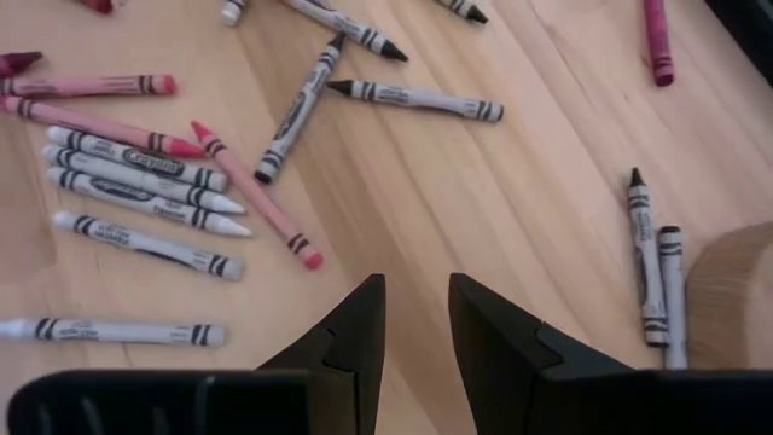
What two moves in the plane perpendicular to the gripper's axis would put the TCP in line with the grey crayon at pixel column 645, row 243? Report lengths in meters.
0.117 right, 0.022 down
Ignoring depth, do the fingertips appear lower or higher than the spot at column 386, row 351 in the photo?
higher
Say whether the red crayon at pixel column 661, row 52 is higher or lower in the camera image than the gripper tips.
higher
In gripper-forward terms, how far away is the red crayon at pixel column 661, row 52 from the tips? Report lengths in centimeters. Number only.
14.7
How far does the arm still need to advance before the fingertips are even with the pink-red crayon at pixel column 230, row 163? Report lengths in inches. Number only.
3.3
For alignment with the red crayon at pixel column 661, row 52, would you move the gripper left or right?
right
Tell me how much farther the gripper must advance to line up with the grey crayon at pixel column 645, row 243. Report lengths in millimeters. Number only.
79
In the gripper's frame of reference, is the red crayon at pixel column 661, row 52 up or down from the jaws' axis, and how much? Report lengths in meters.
0.067 up
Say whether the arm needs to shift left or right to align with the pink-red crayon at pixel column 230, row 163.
left
